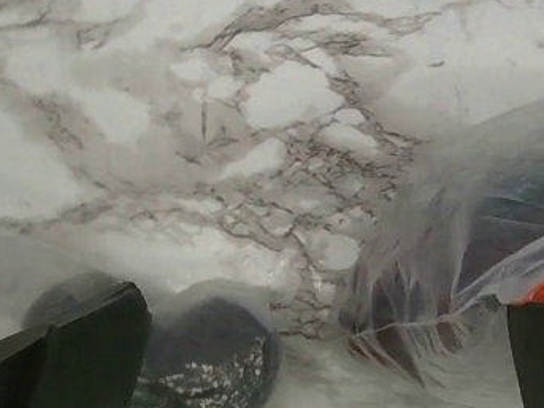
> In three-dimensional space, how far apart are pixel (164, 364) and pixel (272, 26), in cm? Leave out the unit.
21.5
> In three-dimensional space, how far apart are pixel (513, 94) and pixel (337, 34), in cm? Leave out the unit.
11.4
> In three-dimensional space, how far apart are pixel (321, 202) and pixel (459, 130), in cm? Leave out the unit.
9.4
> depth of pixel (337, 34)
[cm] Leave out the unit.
38.1
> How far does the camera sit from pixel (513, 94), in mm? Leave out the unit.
365
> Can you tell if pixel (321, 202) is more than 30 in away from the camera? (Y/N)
N.
